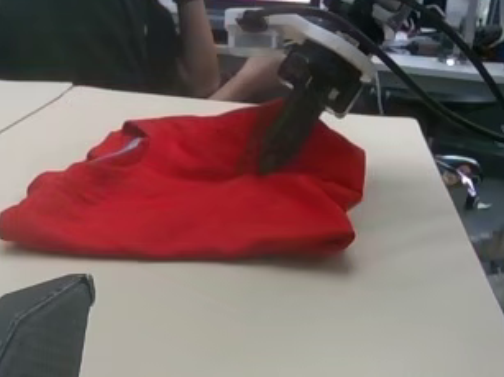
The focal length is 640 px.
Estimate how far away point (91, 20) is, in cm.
91.9
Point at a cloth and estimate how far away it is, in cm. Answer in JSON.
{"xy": [171, 187], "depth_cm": 46.0}
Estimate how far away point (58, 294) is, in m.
0.087
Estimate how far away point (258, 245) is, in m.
0.386
